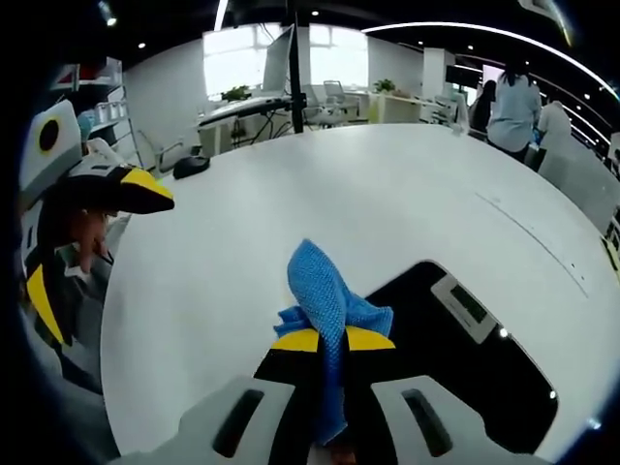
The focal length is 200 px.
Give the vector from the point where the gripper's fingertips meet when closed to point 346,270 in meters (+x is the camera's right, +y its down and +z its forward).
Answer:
(0.010, -0.026, 0.046)

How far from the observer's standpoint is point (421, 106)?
3200 millimetres

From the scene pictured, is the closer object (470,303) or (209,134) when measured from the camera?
(470,303)

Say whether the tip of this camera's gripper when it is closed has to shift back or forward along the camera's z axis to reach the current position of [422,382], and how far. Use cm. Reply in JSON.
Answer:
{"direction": "back", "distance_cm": 7.7}

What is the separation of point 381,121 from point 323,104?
3.613ft

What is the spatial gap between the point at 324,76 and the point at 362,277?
4.992 m

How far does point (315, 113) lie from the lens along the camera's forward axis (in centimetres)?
251.9

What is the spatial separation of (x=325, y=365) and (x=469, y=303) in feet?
0.423

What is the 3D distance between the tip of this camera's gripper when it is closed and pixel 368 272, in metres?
0.057

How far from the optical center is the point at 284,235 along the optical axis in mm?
209

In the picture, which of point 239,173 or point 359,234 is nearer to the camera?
point 359,234

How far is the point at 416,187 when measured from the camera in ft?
0.914

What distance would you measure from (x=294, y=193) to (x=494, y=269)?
265 mm

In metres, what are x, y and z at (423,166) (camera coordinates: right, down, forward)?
(0.197, -0.136, 0.343)

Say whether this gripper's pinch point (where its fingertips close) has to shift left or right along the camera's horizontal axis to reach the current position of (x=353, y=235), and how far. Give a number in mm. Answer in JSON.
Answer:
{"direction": "right", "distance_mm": 20}

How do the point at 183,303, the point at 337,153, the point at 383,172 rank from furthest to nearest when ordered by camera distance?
the point at 337,153, the point at 383,172, the point at 183,303

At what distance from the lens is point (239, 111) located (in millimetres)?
464

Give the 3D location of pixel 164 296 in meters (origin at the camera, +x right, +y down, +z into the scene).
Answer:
(-0.156, 0.060, 0.151)

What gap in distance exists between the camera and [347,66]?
3562 mm

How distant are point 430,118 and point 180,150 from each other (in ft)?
15.867

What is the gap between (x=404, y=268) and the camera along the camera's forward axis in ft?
0.559

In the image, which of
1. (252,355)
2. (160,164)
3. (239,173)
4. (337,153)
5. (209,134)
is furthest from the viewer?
(209,134)

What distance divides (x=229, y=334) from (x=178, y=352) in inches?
1.99

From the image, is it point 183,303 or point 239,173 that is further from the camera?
point 239,173

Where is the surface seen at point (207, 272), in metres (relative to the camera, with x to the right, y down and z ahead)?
(-0.111, 0.035, 0.175)

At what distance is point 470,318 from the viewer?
12.1 cm

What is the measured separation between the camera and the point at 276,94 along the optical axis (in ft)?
1.690
